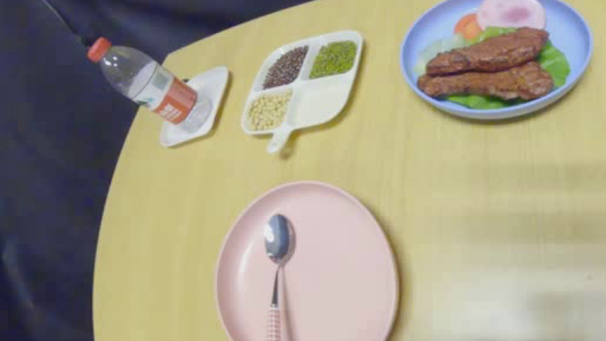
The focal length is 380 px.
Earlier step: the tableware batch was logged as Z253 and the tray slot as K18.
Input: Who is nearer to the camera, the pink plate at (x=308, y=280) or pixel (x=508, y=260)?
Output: That would be pixel (x=508, y=260).
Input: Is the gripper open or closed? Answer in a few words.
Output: Can't tell, gripper not visible
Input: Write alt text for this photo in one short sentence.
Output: A table set with a plate and spoon, a divided dish of beans, a bottle and a bowl of meat with vegetables.
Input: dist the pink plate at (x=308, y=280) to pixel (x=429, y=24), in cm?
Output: ~35.4 centimeters
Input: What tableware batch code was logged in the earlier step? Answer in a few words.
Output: Batch Z253
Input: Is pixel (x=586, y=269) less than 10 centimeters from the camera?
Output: no
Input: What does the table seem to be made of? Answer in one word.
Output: Wood
